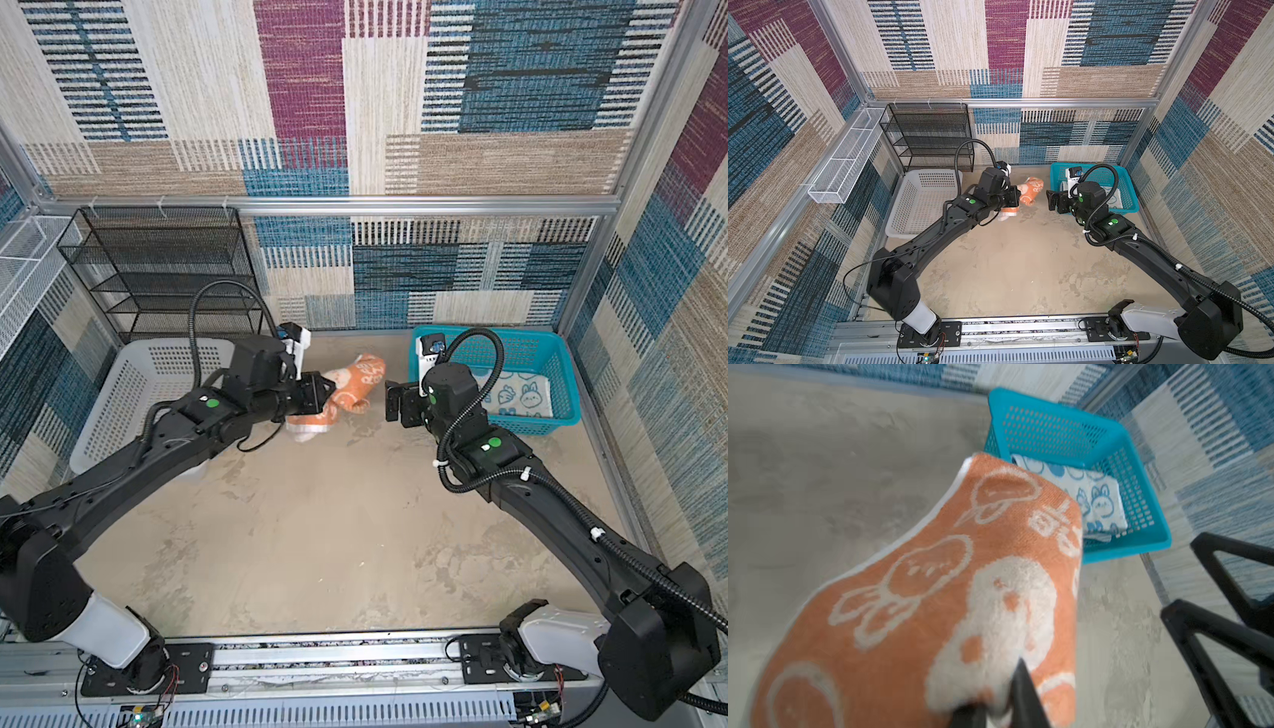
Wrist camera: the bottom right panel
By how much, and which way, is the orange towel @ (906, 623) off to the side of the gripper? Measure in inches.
1.3 in left
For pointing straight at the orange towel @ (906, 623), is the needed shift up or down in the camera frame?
Up
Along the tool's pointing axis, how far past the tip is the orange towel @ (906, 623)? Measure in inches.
Roughly 0.3 in
